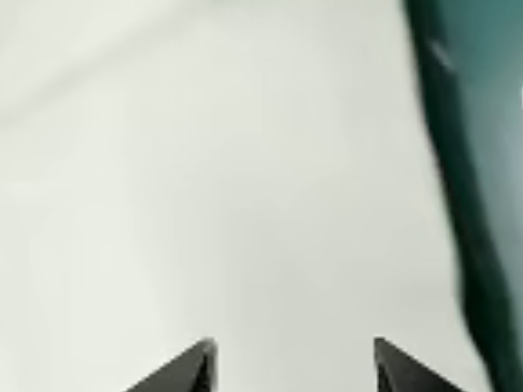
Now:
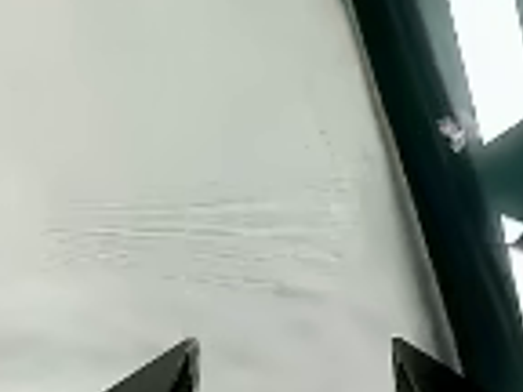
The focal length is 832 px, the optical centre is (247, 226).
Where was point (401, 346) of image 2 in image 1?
on the gripper
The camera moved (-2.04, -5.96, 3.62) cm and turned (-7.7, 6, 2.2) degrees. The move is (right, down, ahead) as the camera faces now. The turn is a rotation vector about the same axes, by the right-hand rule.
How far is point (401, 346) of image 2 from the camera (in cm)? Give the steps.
In image 1: it moves with the camera, so can't triangulate
Depth by eye: about 16.6 cm
